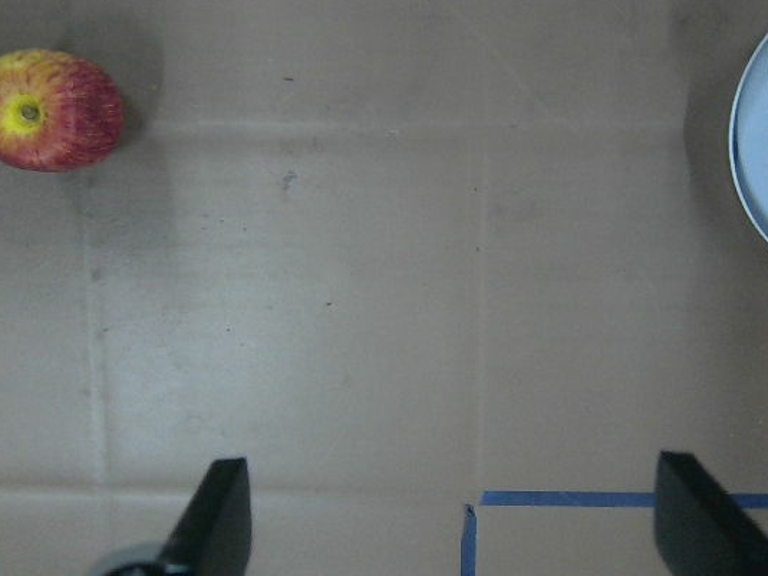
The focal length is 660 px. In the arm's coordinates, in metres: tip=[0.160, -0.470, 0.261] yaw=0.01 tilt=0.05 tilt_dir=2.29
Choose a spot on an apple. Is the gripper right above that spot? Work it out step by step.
Apple: at (49, 108)
Going straight down, the gripper lands at: (433, 300)
Error right in the picture ≈ -0.202 m
Error up in the picture ≈ 0.116 m
Picture right, in the arm's axes = (cos(yaw), sin(yaw)) = (cos(0.01), sin(0.01)) = (1.000, 0.010)
Picture up, in the arm's axes = (-sin(yaw), cos(yaw)) = (-0.010, 1.000)
Move = error right * picture right + error up * picture up = -0.202 * (1.000, 0.010) + 0.116 * (-0.010, 1.000) = (-0.203, 0.114) m
Goal = tip + move = (0.160, -0.470) + (-0.203, 0.114) = (-0.043, -0.356) m
Distance to move = sqrt((-0.203)^2 + 0.114^2) = 0.233 m
Lined up (within 0.02 m)? 0.233 >= 0.02, so no
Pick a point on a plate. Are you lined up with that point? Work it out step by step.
Plate: at (767, 134)
Going straight down, the gripper lands at: (433, 300)
Error right in the picture ≈ 0.199 m
Error up in the picture ≈ 0.100 m
Picture right, in the arm's axes = (cos(yaw), sin(yaw)) = (cos(0.01), sin(0.01)) = (1.000, 0.010)
Picture up, in the arm's axes = (-sin(yaw), cos(yaw)) = (-0.010, 1.000)
Move = error right * picture right + error up * picture up = 0.199 * (1.000, 0.010) + 0.100 * (-0.010, 1.000) = (0.198, 0.102) m
Goal = tip + move = (0.160, -0.470) + (0.198, 0.102) = (0.358, -0.368) m
Distance to move = sqrt(0.198^2 + 0.102^2) = 0.223 m
Lined up (within 0.02 m)? 0.223 >= 0.02, so no
